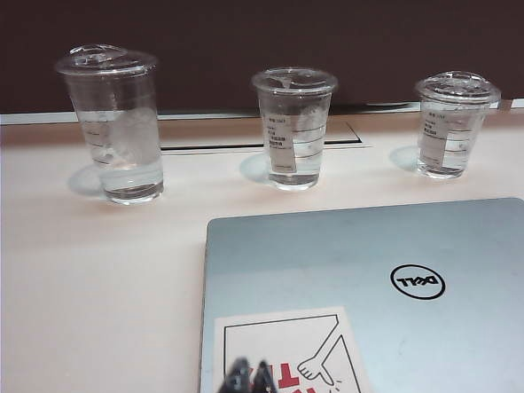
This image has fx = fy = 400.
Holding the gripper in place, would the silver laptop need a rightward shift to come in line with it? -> No
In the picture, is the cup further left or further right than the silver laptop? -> Left
